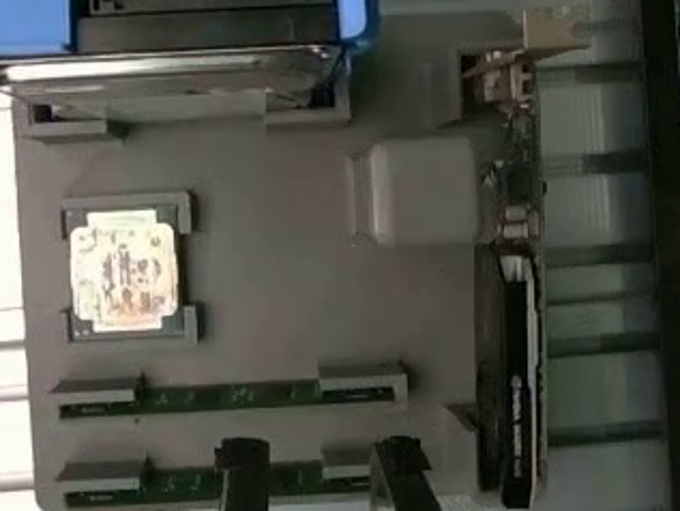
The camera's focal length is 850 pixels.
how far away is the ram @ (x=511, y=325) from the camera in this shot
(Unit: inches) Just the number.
11.6
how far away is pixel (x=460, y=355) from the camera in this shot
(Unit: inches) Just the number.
14.4
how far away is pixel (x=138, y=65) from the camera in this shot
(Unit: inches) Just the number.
8.2
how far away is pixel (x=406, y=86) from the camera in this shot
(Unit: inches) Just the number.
14.1
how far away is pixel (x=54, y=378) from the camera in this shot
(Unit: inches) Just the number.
14.0
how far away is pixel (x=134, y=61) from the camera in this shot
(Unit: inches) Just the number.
8.2
